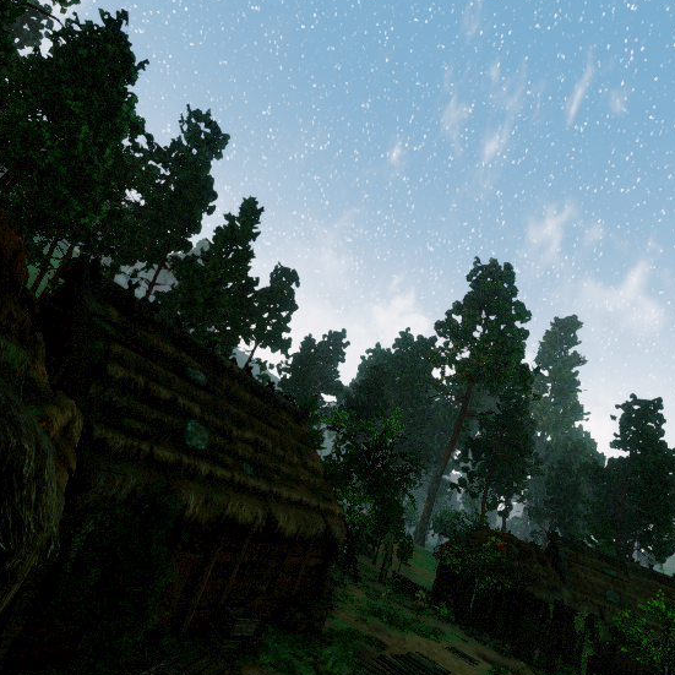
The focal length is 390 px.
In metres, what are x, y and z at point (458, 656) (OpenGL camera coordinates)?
(5.41, -14.30, -17.01)

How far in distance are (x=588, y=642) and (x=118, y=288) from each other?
24724 mm

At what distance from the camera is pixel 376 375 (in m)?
69.1

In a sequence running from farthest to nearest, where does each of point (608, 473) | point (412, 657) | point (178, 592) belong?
1. point (608, 473)
2. point (412, 657)
3. point (178, 592)

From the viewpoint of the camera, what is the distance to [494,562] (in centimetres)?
2608

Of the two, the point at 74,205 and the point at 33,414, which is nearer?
the point at 33,414

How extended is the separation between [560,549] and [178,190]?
5480cm

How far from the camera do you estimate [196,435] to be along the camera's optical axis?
10.1 m

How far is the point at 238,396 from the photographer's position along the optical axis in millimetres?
14114

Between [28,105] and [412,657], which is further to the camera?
[28,105]

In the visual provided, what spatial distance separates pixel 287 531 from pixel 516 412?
2511 inches

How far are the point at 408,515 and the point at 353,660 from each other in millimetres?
70850

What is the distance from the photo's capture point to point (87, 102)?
30.1m

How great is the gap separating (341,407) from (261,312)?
20752 mm

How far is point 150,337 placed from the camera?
36.4ft

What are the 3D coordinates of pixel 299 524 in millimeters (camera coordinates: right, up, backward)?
(-1315, -6418, -13024)

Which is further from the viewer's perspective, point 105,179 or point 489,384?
point 489,384

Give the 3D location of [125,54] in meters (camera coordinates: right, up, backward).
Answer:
(-16.85, 22.30, -31.75)

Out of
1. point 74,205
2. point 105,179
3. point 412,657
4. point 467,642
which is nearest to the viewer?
point 412,657

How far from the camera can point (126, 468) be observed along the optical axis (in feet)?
25.4

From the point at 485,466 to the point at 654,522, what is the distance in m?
24.1

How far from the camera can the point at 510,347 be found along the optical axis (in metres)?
67.2

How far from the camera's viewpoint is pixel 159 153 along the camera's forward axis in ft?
191
